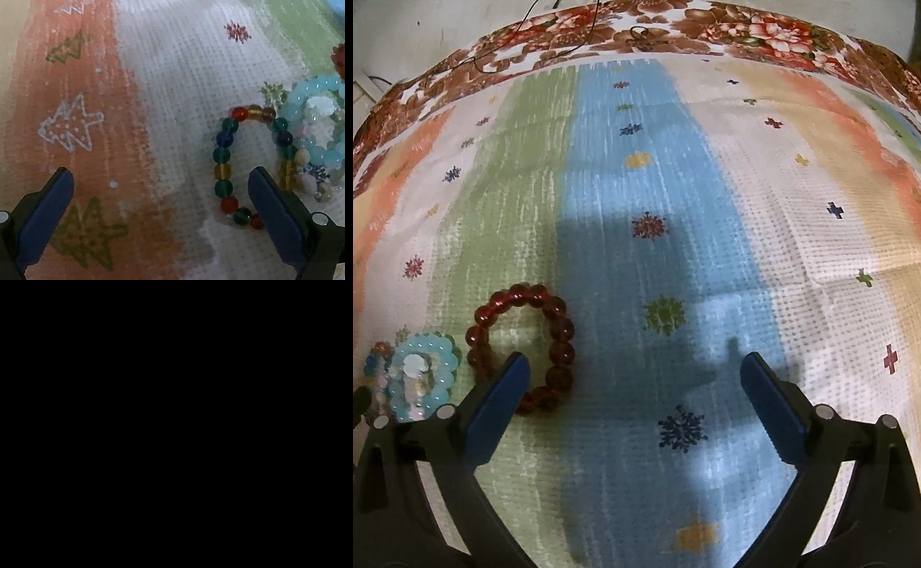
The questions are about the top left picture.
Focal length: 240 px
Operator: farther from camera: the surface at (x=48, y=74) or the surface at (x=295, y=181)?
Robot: surface at (x=48, y=74)
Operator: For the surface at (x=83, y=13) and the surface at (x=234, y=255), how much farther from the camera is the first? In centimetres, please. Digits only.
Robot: 7.5
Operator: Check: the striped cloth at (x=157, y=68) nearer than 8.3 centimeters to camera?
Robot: nope
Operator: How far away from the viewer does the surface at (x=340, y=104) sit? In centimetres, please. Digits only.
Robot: 13.8
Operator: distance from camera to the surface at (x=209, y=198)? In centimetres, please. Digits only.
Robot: 11.9
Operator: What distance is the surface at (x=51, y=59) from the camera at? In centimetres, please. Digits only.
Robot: 15.9
